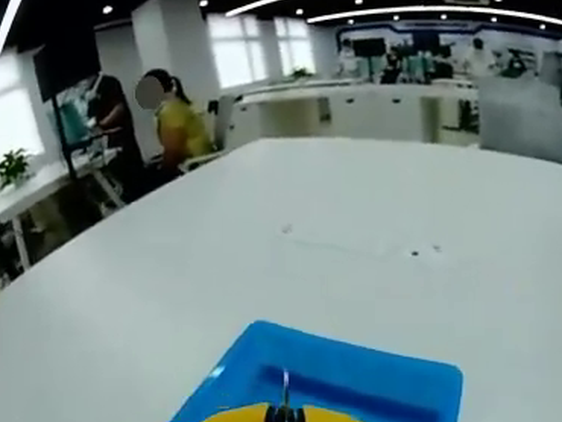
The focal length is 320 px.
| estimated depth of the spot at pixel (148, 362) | 28.3 cm. |
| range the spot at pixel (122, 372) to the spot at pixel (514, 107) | 157.6 cm. |
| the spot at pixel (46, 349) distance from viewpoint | 30.8 cm. |
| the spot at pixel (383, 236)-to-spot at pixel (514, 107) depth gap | 65.4 cm. |
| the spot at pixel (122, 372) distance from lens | 27.1 cm. |
